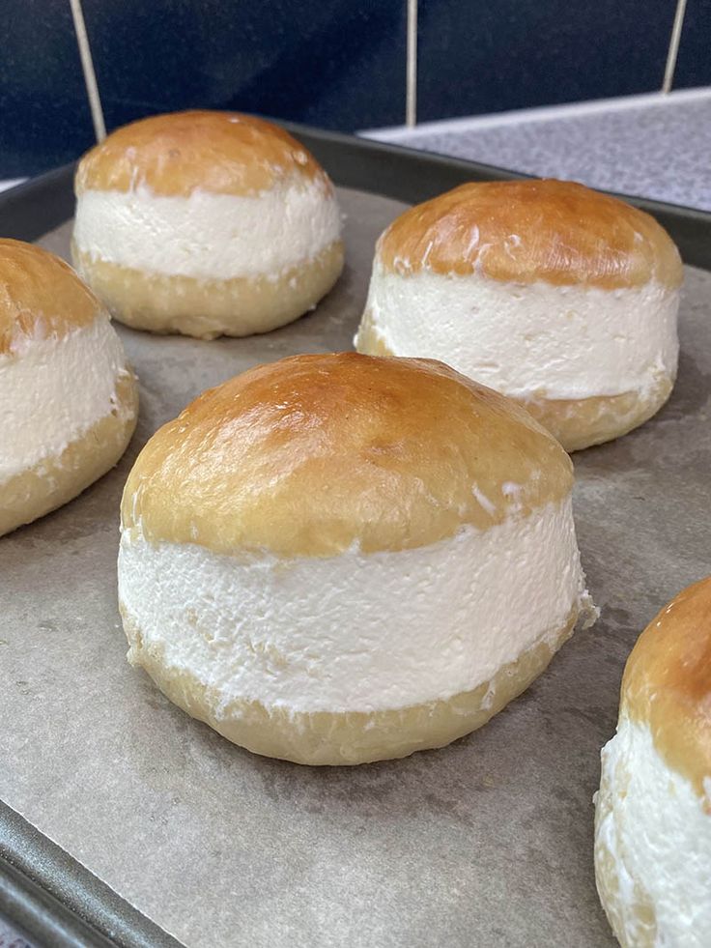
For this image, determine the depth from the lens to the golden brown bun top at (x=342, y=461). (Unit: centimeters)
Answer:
Close to 29.2 centimeters.
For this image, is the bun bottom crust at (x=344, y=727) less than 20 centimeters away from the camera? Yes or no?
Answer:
no
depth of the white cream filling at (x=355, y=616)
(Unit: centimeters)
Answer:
About 29.0 centimeters.
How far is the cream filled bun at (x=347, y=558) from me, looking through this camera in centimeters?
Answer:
About 28.6 centimeters.
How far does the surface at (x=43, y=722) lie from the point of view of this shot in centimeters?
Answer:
31.5 centimeters.
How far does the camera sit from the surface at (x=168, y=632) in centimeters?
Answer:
It's 30.9 centimeters away.
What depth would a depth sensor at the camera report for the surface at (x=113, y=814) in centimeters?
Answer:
Estimated at 29.7 centimeters.
